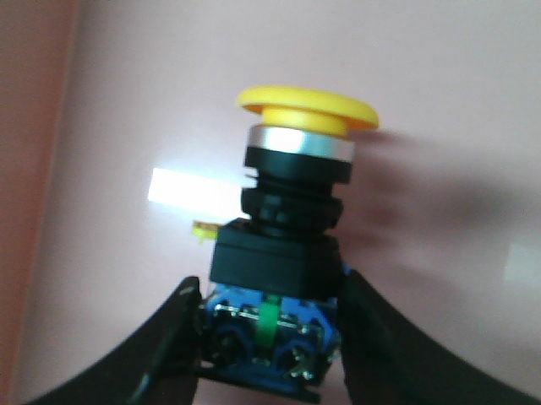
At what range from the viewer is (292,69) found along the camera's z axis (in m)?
0.153

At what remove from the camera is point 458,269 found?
0.488ft

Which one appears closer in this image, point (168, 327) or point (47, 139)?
point (168, 327)

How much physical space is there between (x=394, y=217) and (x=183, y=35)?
10.3 centimetres

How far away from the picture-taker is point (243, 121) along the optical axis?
0.508ft

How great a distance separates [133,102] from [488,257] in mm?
141

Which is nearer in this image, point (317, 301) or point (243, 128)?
point (317, 301)

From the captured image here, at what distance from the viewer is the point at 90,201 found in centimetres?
15.9

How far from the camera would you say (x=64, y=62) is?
0.156 m

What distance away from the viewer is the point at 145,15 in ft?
0.514

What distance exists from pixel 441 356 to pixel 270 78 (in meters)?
0.111

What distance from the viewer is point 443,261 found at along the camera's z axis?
0.489ft

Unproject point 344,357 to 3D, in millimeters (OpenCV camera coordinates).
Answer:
(14, 29, 74)

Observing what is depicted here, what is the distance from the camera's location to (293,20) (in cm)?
15.3

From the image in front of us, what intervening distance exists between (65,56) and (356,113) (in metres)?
0.117

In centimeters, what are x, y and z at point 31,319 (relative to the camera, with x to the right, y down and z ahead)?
(-9.1, 4.9, 16.1)

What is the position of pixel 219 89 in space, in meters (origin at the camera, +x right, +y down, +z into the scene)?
(-0.018, -0.039, 0.155)

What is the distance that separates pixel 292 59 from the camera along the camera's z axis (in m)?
0.153
